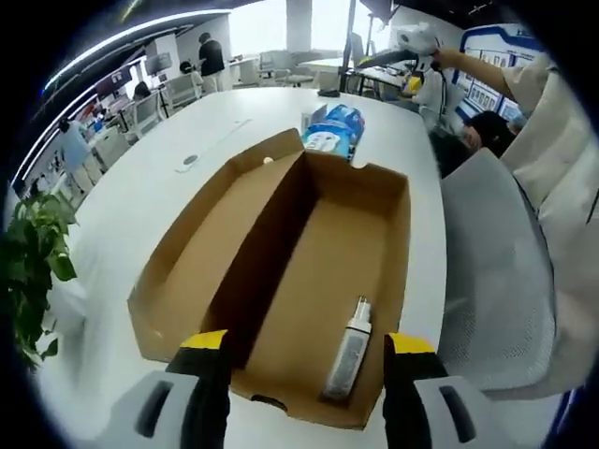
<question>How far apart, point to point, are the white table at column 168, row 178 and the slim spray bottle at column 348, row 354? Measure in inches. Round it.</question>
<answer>20 in</answer>
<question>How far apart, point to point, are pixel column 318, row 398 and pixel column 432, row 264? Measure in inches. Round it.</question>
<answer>10 in</answer>
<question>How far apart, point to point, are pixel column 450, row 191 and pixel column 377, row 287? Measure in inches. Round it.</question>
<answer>12 in</answer>
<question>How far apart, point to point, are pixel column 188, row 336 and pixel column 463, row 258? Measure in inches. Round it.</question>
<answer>16 in</answer>
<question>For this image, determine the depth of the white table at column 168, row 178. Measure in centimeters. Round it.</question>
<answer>38 cm</answer>
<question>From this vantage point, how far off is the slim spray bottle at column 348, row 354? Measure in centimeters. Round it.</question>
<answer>18 cm</answer>
